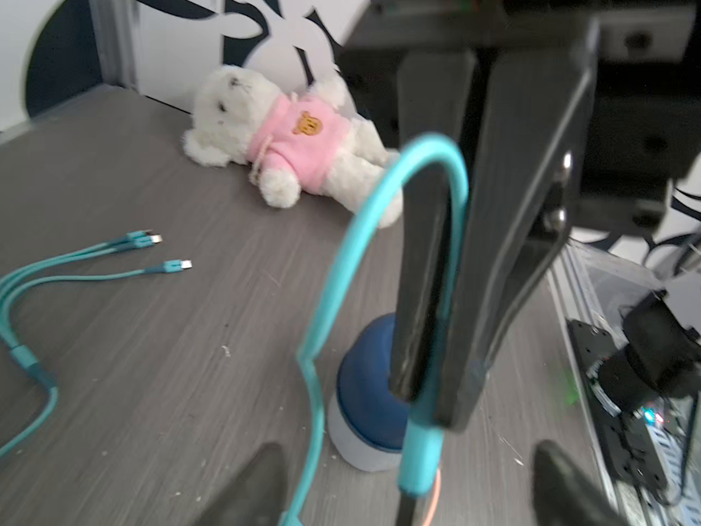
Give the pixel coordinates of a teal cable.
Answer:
[421, 450]

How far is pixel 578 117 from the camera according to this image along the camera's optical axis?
0.238 ft

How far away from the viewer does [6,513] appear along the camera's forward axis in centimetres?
25.5

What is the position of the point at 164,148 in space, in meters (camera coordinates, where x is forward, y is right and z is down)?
(0.530, -0.245, -0.145)

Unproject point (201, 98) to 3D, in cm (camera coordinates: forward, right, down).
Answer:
(51.5, -19.2, -20.5)

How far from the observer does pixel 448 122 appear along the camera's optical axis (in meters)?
0.081

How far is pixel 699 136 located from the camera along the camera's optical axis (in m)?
0.079

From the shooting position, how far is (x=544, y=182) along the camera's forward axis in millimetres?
71

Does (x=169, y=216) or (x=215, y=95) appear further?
(x=215, y=95)

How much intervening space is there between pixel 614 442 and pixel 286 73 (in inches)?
25.71

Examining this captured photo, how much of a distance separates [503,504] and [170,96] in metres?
0.729

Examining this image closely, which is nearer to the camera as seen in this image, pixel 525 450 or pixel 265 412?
pixel 265 412

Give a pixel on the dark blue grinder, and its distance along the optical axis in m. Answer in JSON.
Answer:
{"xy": [368, 395], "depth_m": 0.255}

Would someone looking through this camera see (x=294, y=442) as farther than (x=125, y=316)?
No

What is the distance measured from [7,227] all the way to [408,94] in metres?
0.449

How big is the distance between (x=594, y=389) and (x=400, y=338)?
0.462 meters

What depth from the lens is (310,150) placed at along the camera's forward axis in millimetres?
494

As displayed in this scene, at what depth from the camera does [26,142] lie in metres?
0.474

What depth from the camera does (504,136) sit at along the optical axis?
2.87 inches
